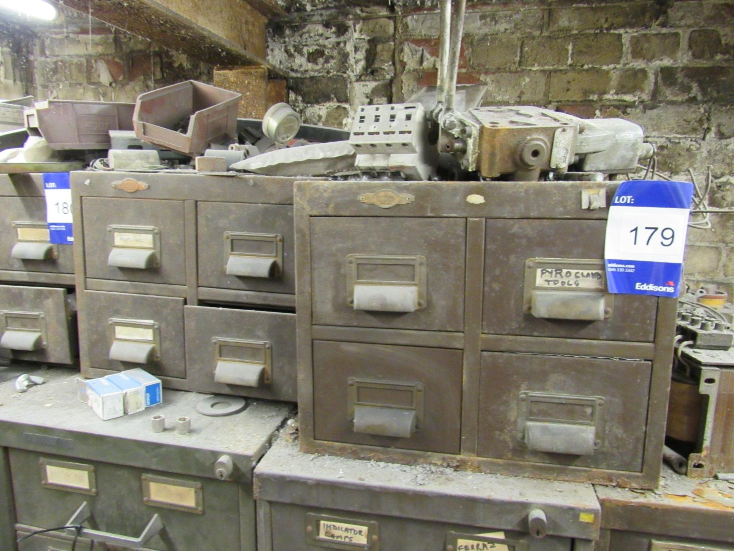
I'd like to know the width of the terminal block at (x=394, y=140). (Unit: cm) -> I'd say 11.5 cm.
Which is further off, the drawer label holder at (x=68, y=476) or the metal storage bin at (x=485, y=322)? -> Probably the drawer label holder.
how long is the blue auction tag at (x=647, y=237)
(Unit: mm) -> That's around 126 mm.
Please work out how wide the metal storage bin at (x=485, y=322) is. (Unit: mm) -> 471 mm wide.
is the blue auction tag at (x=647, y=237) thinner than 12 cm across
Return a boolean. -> true
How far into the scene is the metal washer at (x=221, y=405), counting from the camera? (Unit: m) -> About 0.950 m from the camera.
